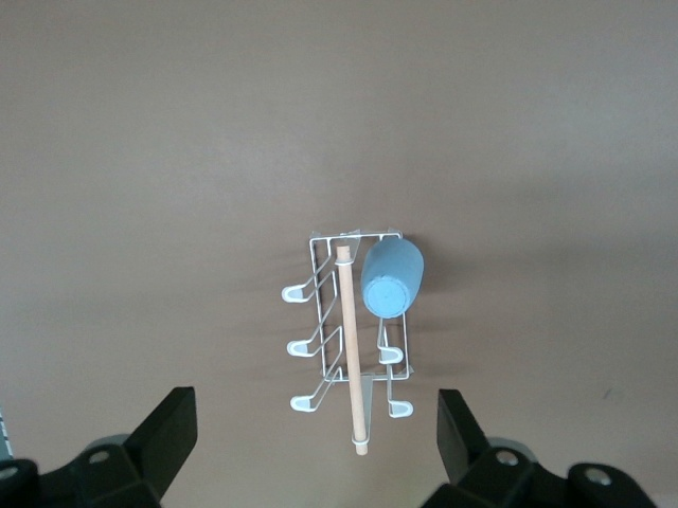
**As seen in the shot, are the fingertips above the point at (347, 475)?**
Yes.

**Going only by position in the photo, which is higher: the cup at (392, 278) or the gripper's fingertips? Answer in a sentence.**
In the photo, the cup at (392, 278) appears higher than the gripper's fingertips.

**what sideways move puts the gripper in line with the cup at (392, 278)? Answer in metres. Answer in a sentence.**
Laterally, the cup at (392, 278) lies away from the gripper tips by 0.065m right.

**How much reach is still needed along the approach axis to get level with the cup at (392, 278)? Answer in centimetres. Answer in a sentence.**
In the pointing direction, the distance still to close between the jaws and the cup at (392, 278) is 28.8cm.

